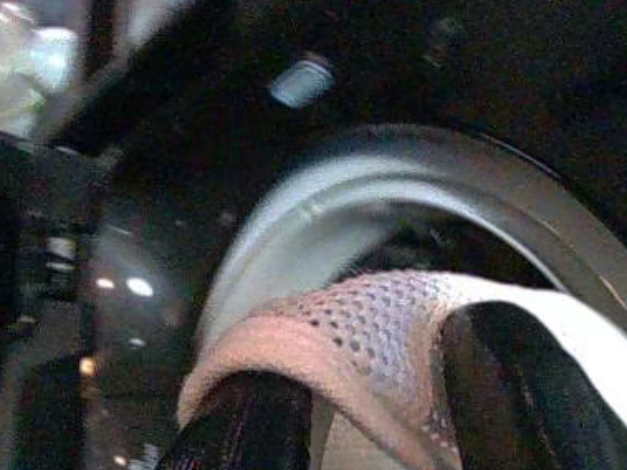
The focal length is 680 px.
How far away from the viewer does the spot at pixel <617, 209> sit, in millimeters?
296

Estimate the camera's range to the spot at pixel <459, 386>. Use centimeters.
9

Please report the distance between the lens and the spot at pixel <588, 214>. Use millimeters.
278

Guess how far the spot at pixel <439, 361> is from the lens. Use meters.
0.09

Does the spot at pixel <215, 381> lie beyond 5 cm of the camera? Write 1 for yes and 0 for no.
1

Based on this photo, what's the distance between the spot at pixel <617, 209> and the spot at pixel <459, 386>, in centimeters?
24

